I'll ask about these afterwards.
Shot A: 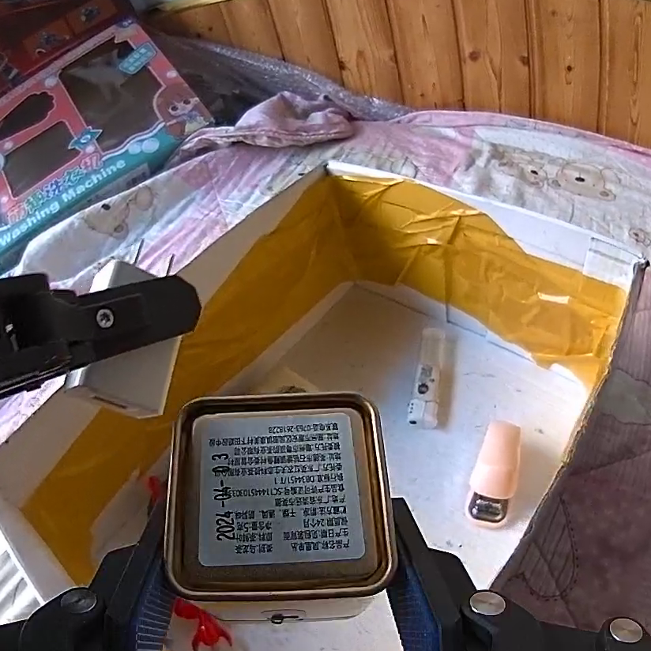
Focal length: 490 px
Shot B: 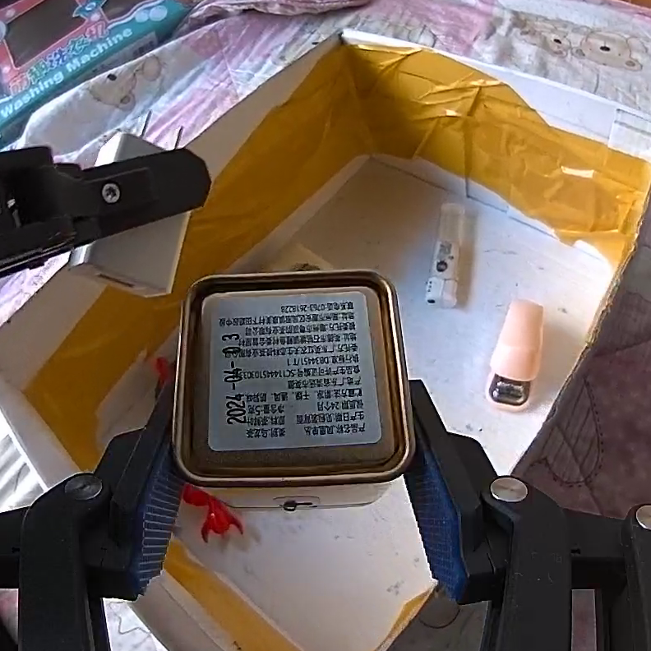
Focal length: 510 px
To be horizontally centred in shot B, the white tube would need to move left.
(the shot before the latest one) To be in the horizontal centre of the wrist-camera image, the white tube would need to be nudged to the left.
